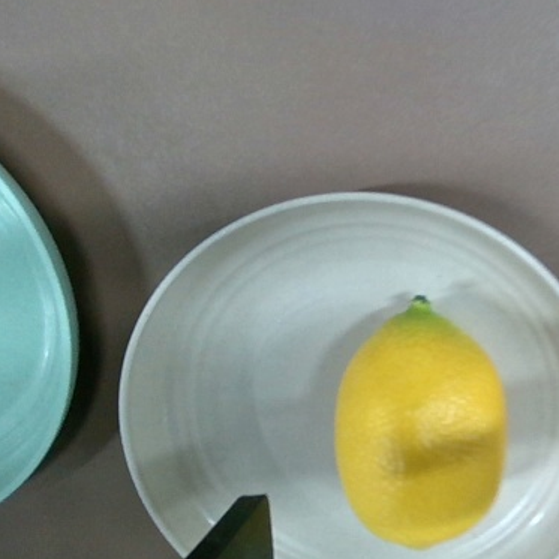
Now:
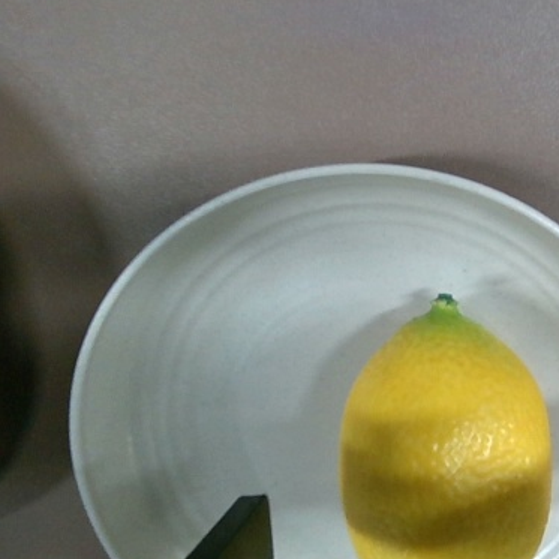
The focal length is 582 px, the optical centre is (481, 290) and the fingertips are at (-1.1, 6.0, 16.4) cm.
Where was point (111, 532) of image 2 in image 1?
[152, 497]
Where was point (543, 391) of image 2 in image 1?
[502, 374]
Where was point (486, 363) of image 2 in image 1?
[450, 349]
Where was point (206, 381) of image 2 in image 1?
[227, 369]
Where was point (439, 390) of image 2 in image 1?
[412, 369]
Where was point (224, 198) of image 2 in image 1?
[243, 220]
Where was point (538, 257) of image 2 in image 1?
[498, 265]
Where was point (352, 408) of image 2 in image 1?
[345, 386]
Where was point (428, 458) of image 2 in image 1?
[403, 423]
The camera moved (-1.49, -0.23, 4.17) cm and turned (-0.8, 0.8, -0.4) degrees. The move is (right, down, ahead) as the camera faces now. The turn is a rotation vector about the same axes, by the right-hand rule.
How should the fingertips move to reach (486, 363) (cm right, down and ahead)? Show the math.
Same point in image 1: (450, 349)
Lens distortion: small
Corrected for the turn = (450, 349) rotated by (0.8, -0.8, 0.4) degrees = (442, 341)
Disparity in x = 442 − 486 = -44 px
Pixels from centre = 442 − 481 = -39 px
Depth = (focal length × move right − pixels from centre × move ahead) ÷ disparity = (582 × (-1.49) − (-39) × 4.17) ÷ (-44) = (-867.18 − (-162.63)) ÷ (-44) = -704.55 ÷ (-44) = 16.0 cm
Right of the camera = (x − centre x) × depth ÷ focal length = (486 − 481) × 16.0 ÷ 582 = 0.1 cm
Down from the camera = (y − centre y) × depth ÷ focal length = (363 − 290) × 16.0 ÷ 582 = 2.0 cm
Offset = (right, down, depth) − fingertips = (0.1, 2.0, 16.0) − (-1.1, 6.0, 16.4) = (1.2, -4.0, -0.4) cm
If I closed now, would that point be between the fingertips? no
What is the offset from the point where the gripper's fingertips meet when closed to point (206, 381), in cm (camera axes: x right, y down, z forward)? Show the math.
Same point in image 1: (227, 369)
Lens distortion: small
Corrected for the turn = (227, 369) rotated by (0.8, -0.8, 0.4) degrees = (217, 359)
Disparity in y = 359 − 381 = -22 px
Pixels from centre = 359 − 290 = 69 px
Depth = (focal length × move down − pixels from centre × move ahead) ÷ disparity = (582 × (-0.23) − 69 × 4.17) ÷ (-22) = (-133.86 − 287.73) ÷ (-22) = -421.59 ÷ (-22) = 19.2 cm
Right of the camera = (x − centre x) × depth ÷ focal length = (206 − 481) × 19.2 ÷ 582 = -9.1 cm
Down from the camera = (y − centre y) × depth ÷ focal length = (381 − 290) × 19.2 ÷ 582 = 3.0 cm
Offset = (right, down, depth) − fingertips = (-9.1, 3.0, 19.2) − (-1.1, 6.0, 16.4) = (-8.0, -3.0, 2.8) cm
If I closed now, would that point be between the fingertips? no
